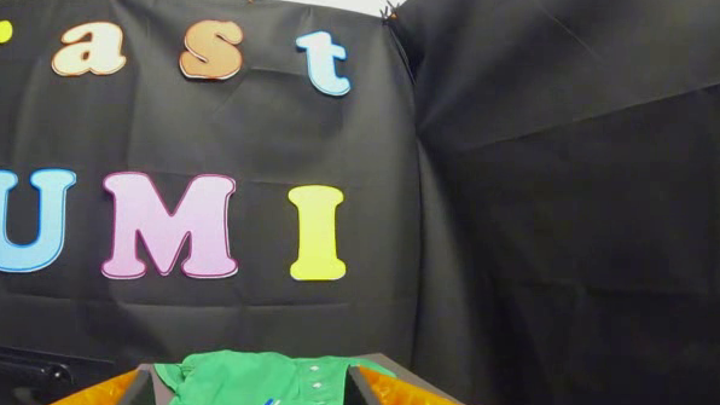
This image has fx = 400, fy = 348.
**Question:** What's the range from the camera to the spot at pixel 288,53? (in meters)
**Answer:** Around 1.226 meters.

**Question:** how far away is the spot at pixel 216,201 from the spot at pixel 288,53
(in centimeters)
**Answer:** Around 63.3 centimeters.

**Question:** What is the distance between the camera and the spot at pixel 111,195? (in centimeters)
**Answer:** Around 85.9 centimeters.

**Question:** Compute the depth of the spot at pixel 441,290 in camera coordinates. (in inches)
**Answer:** Around 42.6 inches.

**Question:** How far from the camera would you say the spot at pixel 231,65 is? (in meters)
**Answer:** Around 1.123 meters.

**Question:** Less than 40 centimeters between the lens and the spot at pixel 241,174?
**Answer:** Nope.

